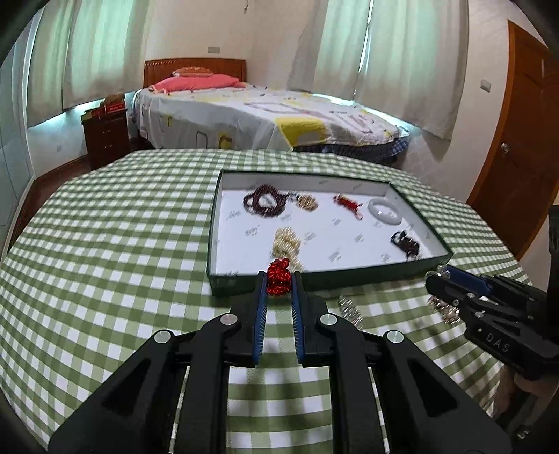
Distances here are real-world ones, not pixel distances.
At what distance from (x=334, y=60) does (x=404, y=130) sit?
0.885 meters

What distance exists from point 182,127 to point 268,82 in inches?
71.94

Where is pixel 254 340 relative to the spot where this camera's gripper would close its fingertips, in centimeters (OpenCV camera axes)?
(-0.9, 0.5, -6.3)

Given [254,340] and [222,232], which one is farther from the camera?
[222,232]

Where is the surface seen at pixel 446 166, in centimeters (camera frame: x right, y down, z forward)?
(132.5, -47.6, 128.9)

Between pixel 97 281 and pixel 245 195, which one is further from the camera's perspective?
pixel 245 195

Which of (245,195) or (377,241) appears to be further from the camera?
(245,195)

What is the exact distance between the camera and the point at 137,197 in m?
0.302

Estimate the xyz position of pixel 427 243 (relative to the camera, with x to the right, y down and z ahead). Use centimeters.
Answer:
(24.4, 3.0, 29.4)

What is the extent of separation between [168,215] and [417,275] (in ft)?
1.177

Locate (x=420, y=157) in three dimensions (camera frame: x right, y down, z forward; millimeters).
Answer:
(1150, -559, 1421)

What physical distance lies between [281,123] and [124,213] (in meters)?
0.456

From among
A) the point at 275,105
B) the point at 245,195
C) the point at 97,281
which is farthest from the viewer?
the point at 275,105

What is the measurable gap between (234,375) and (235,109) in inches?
27.87

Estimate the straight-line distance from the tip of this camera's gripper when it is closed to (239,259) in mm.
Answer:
113

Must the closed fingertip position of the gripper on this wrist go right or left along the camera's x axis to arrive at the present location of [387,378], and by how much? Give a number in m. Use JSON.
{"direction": "right", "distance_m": 0.035}

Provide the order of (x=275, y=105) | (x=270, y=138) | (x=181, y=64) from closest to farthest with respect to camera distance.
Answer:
(x=270, y=138)
(x=275, y=105)
(x=181, y=64)

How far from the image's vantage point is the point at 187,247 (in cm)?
23.9

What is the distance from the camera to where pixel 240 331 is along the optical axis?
7.2 cm

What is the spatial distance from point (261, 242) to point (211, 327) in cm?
19.2

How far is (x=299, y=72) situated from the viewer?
69.51 inches

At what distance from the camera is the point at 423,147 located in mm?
1374

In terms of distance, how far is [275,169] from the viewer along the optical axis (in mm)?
428

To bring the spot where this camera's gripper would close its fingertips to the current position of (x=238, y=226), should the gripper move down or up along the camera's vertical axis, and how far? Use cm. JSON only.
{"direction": "up", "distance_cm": 3.4}

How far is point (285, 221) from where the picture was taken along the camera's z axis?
0.299 metres

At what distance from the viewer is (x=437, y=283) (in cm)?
14.3

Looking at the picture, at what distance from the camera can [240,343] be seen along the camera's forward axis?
0.067 m
